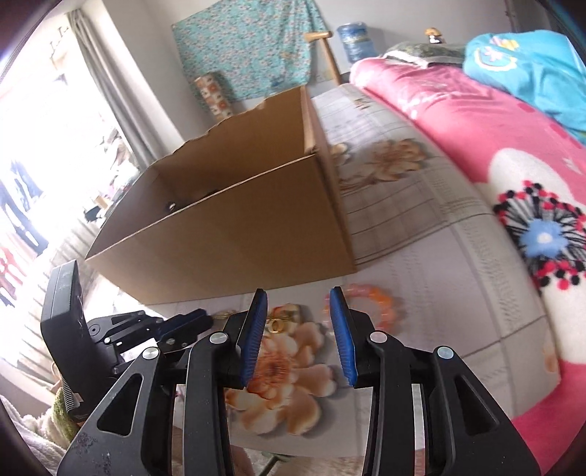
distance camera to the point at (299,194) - 0.118 m.
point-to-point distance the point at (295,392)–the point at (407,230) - 0.163 m.
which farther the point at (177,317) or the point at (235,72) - The point at (235,72).
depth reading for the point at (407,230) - 0.182 m.
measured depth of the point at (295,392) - 0.143 m.
